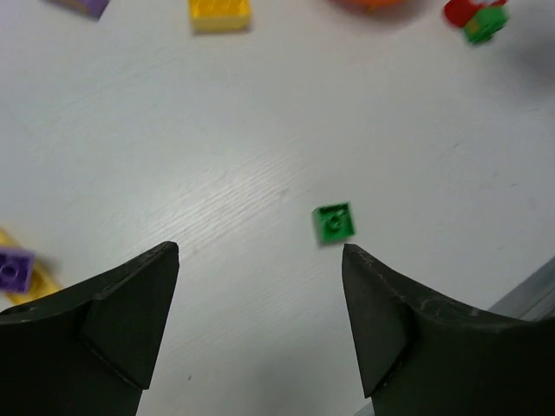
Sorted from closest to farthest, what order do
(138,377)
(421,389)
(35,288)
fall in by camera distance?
(421,389) → (138,377) → (35,288)

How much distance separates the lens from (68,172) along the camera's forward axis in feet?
1.04

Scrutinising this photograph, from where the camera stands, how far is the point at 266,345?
30.8cm

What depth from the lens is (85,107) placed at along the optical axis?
13.01 inches

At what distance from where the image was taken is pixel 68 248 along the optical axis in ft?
1.00

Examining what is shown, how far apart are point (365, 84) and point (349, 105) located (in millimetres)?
33

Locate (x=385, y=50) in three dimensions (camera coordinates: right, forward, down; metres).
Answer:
(0.131, 0.385, -0.183)

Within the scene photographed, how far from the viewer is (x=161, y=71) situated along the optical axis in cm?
34.7

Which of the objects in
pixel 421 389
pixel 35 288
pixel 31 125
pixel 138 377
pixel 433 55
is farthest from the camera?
pixel 433 55

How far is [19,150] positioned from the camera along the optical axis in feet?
1.03

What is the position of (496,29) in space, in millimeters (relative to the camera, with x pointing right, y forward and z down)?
(257, 384, -207)

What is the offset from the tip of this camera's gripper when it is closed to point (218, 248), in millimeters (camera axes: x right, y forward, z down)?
(-43, 170, 18)

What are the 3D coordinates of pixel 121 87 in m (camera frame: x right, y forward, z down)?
(-0.149, 0.339, -0.125)

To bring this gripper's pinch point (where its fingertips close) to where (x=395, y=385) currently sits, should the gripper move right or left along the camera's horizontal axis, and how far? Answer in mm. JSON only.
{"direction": "right", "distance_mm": 36}

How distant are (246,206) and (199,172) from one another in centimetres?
5.7

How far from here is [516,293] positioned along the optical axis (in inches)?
13.70

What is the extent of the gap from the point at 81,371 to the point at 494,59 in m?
0.50

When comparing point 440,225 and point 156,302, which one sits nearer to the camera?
point 156,302

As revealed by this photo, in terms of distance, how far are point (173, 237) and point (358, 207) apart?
18.4 centimetres

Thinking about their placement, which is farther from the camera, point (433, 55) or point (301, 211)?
point (433, 55)

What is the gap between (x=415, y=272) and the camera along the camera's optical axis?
33.8cm

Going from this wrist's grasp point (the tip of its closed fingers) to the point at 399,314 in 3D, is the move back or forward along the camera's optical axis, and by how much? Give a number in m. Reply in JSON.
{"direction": "back", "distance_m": 0.068}

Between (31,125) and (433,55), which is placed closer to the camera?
(31,125)

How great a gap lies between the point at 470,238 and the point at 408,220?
0.232ft

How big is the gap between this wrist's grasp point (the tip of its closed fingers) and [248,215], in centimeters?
18.1

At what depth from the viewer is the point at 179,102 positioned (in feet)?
1.12

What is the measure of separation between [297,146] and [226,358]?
0.21m
